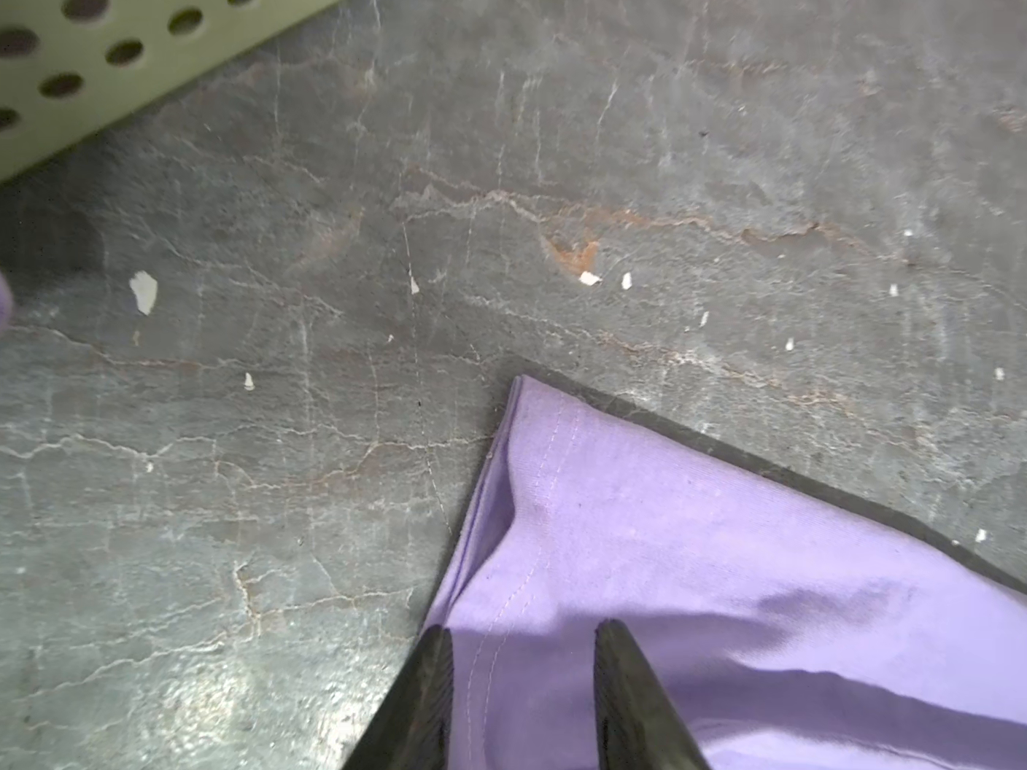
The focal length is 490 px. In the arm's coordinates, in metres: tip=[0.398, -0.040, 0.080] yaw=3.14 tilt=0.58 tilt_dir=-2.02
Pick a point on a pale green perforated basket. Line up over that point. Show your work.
Pale green perforated basket: pixel (3, 56)
Where the gripper would land: (465, 564)
Gap right in the picture: about -0.097 m
Gap up in the picture: about 0.109 m
Picture right, in the arm's axes = (cos(yaw), sin(yaw)) = (cos(3.14), sin(3.14)) = (-1.000, 0.002)
Picture up, in the arm's axes = (-sin(yaw), cos(yaw)) = (-0.002, -1.000)
Move = gap right * picture right + gap up * picture up = -0.097 * (-1.000, 0.002) + 0.109 * (-0.002, -1.000) = (0.097, -0.109) m
Target = tip + move = (0.398, -0.040) + (0.097, -0.109) = (0.495, -0.149) m
Length of the move = sqrt(0.097^2 + (-0.109)^2) = 0.146 m
Already lined up (within 0.02 m)? 0.146 >= 0.02, so no
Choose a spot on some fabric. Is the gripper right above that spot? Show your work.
Fabric: pixel (893, 700)
Where the gripper would land: (465, 564)
Gap right in the picture: about 0.170 m
Gap up in the picture: about -0.064 m
Picture right, in the arm's axes = (cos(yaw), sin(yaw)) = (cos(3.14), sin(3.14)) = (-1.000, 0.002)
Picture up, in the arm's axes = (-sin(yaw), cos(yaw)) = (-0.002, -1.000)
Move = gap right * picture right + gap up * picture up = 0.170 * (-1.000, 0.002) + (-0.064) * (-0.002, -1.000) = (-0.170, 0.064) m
Target = tip + move = (0.398, -0.040) + (-0.170, 0.064) = (0.228, 0.024) m
Length of the move = sqrt((-0.170)^2 + 0.064^2) = 0.182 m
Lined up (within 0.02 m)? 0.182 >= 0.02, so no
